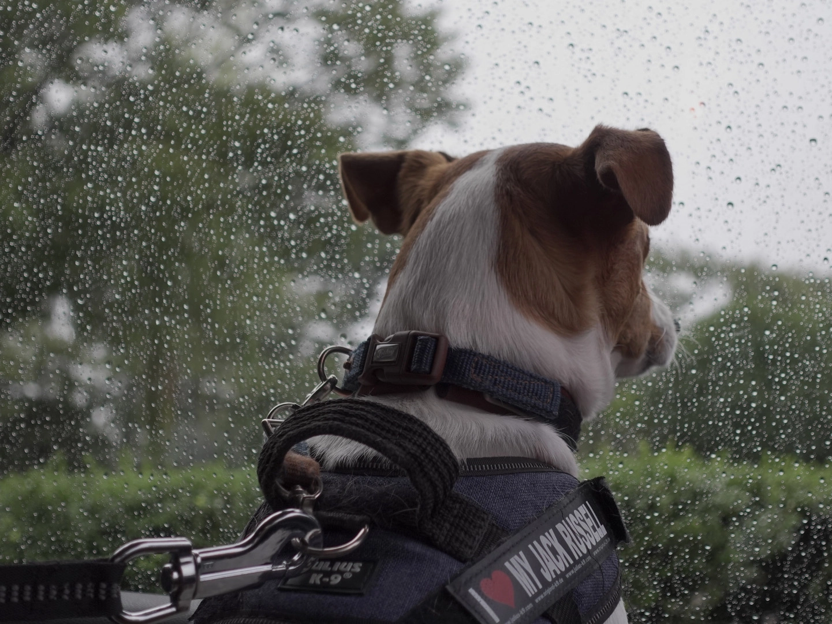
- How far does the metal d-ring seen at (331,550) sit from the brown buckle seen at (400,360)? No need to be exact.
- Around 10 cm, point to point.
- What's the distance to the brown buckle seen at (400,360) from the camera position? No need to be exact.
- The brown buckle seen at (400,360) sits about 53 cm away.
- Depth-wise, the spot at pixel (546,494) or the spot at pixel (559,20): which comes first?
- The spot at pixel (546,494) is closer.
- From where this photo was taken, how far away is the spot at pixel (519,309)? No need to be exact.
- Estimated at 56 cm.
